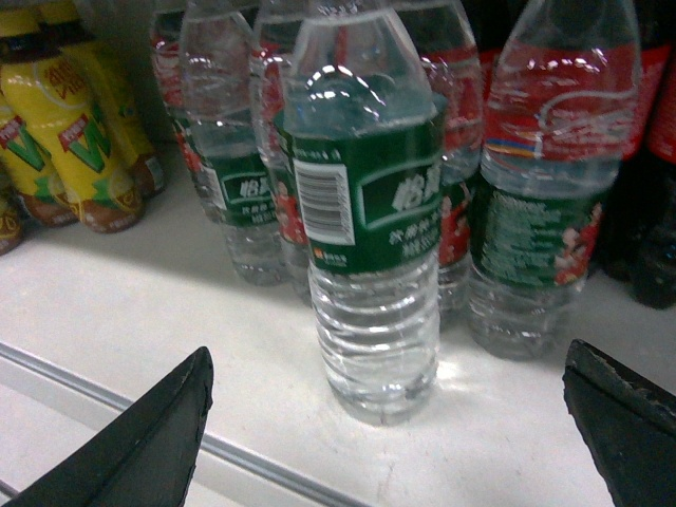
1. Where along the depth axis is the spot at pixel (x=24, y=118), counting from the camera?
It's about 14.3 inches away.
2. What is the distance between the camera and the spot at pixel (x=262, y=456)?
That's 9.1 inches.
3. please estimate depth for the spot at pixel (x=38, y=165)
About 16.7 inches.
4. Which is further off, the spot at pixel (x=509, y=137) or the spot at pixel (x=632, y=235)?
The more distant is the spot at pixel (x=632, y=235).
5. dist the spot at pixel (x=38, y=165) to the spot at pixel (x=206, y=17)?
I'd say 11.6 inches.
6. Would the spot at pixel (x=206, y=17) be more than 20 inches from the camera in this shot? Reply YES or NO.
NO.
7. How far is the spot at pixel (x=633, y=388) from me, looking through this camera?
Somewhere near 3.2 inches.
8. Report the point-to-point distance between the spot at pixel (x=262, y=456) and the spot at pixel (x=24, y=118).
Roughly 14.0 inches.
